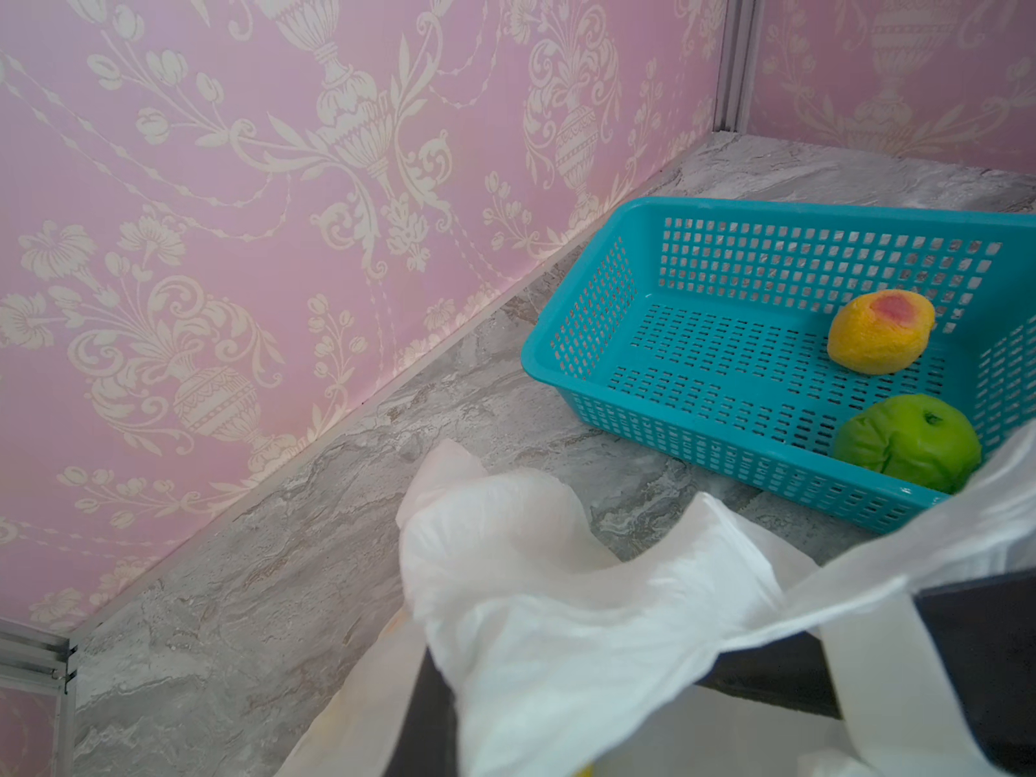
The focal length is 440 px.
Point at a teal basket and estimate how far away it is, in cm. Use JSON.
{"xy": [676, 341], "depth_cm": 50.1}
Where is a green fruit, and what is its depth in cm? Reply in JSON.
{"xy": [909, 438], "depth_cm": 30.4}
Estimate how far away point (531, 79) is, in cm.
53.4
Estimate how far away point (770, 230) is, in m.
0.448
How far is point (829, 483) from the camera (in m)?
0.303
